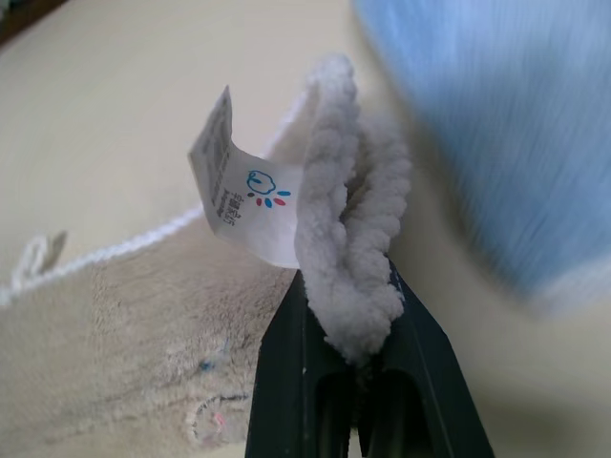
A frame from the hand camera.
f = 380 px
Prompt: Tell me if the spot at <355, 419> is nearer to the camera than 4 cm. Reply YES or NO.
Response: NO.

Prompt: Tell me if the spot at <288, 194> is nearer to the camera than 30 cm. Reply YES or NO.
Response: YES.

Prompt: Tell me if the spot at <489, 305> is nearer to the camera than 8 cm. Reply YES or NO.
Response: NO.

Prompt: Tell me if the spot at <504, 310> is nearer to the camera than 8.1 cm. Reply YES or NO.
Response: NO.

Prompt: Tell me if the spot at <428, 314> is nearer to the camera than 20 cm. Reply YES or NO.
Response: YES.

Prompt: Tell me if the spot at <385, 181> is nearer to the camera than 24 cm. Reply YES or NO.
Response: YES.

